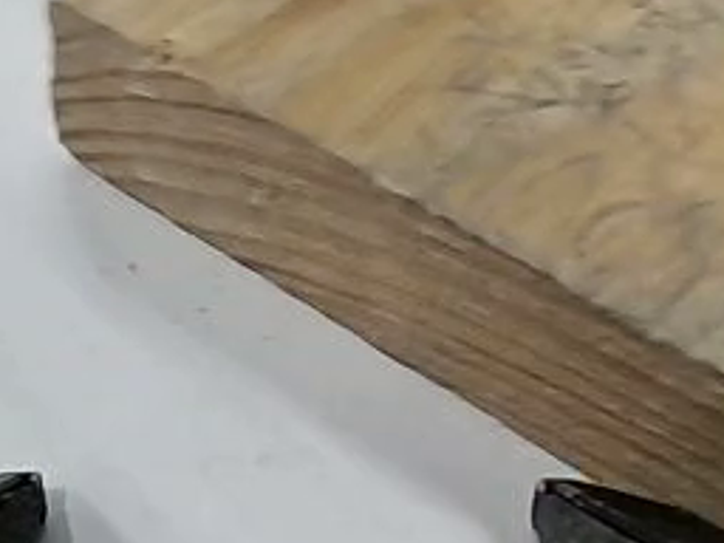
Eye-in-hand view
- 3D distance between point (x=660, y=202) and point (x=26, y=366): 7.9 cm.
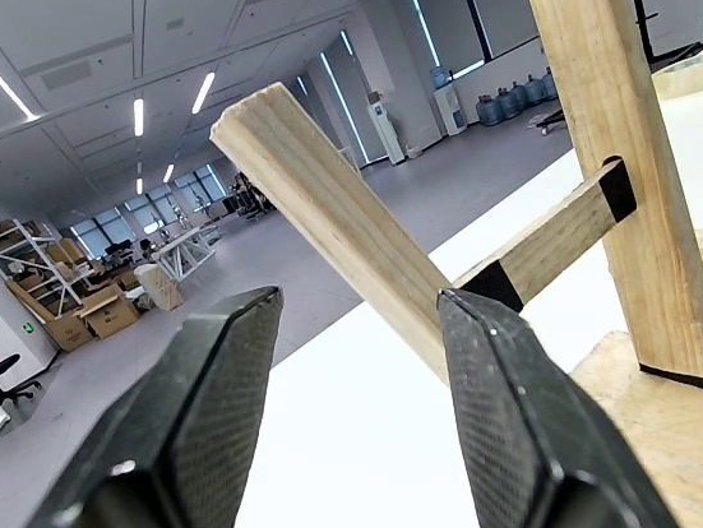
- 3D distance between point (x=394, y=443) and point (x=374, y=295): 19.5 cm.
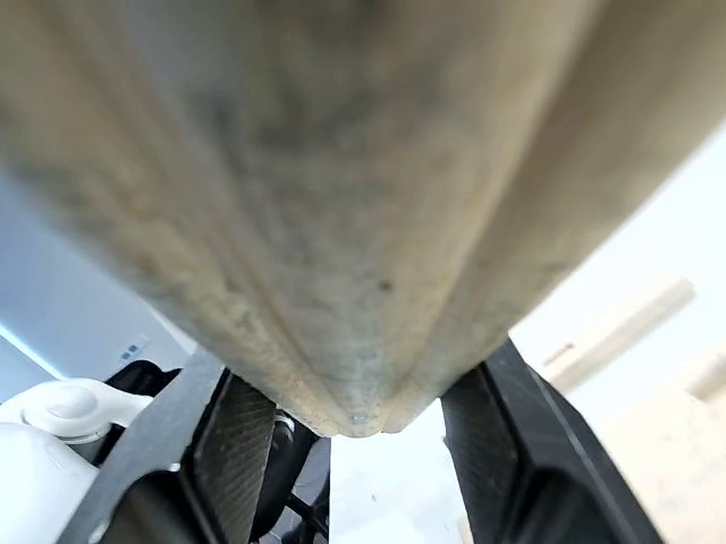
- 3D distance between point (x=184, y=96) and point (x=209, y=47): 0.6 cm.
